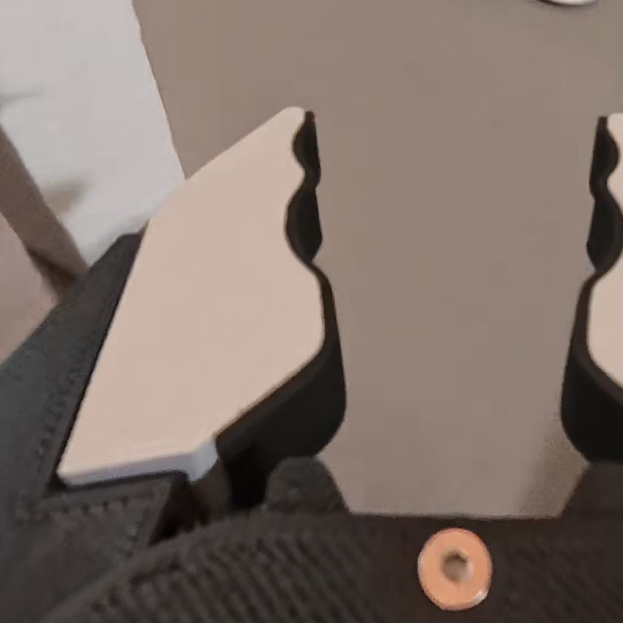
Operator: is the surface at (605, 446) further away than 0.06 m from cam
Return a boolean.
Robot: true
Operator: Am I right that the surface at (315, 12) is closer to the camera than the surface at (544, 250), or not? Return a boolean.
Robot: false
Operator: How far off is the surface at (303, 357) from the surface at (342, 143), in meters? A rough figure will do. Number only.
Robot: 0.24
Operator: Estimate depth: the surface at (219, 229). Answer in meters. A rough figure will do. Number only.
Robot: 0.10
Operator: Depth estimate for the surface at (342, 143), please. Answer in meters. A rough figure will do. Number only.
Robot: 0.30
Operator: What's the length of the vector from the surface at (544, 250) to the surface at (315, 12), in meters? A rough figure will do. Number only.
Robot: 0.22
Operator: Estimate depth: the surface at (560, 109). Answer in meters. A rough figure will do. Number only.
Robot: 0.31
